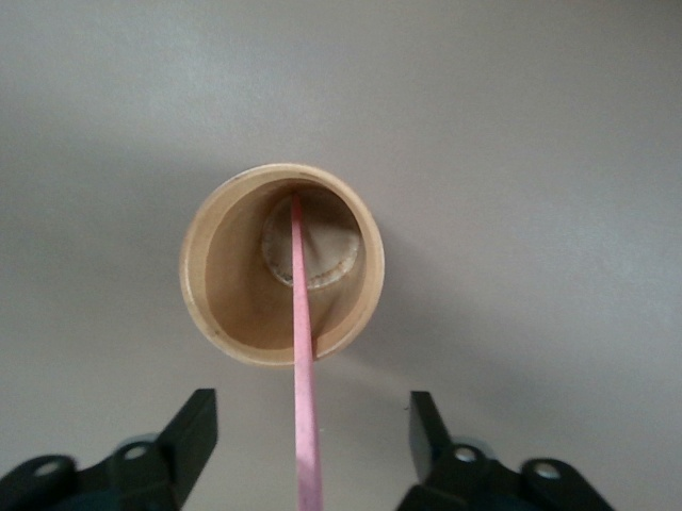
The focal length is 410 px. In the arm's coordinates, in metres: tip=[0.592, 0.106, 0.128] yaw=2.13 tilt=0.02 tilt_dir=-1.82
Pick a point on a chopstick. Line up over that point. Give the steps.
Chopstick: pixel (305, 373)
Where the gripper would land: (316, 407)
Error right in the image: about -0.003 m
Error up in the image: about 0.018 m
Image right, in the arm's axes = (cos(yaw), sin(yaw)) = (cos(2.13), sin(2.13)) = (-0.531, 0.848)
Image up, in the arm's axes = (-sin(yaw), cos(yaw)) = (-0.848, -0.531)
Move = error right * image right + error up * image up = -0.003 * (-0.531, 0.848) + 0.018 * (-0.848, -0.531) = (-0.014, -0.012) m
New position = tip + move = (0.592, 0.106) + (-0.014, -0.012) = (0.578, 0.094) m
Length of the move = sqrt((-0.014)^2 + (-0.012)^2) = 0.018 m
Lined up before the move (within 0.02 m)? 0.018 < 0.02, so yes
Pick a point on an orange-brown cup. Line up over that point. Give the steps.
Orange-brown cup: pixel (218, 287)
Where the gripper would land: (316, 407)
Error right in the image: about -0.044 m
Error up in the image: about 0.044 m
Image right, in the arm's axes = (cos(yaw), sin(yaw)) = (cos(2.13), sin(2.13)) = (-0.531, 0.848)
Image up, in the arm's axes = (-sin(yaw), cos(yaw)) = (-0.848, -0.531)
Move = error right * image right + error up * image up = -0.044 * (-0.531, 0.848) + 0.044 * (-0.848, -0.531) = (-0.014, -0.061) m
New position = tip + move = (0.592, 0.106) + (-0.014, -0.061) = (0.578, 0.045) m
Length of the move = sqrt((-0.014)^2 + (-0.061)^2) = 0.063 m
Lined up before the move (within 0.02 m)? 0.063 >= 0.02, so no
